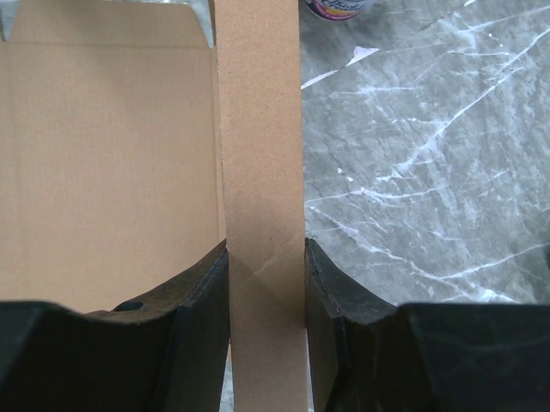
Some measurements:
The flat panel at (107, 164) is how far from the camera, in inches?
approx. 9.3 in
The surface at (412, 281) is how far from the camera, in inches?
approx. 11.1 in
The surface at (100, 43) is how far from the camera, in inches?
approx. 8.9 in
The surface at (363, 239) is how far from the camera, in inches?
approx. 10.7 in
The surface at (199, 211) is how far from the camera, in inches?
approx. 9.8 in
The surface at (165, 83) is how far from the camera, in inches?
approx. 9.3 in
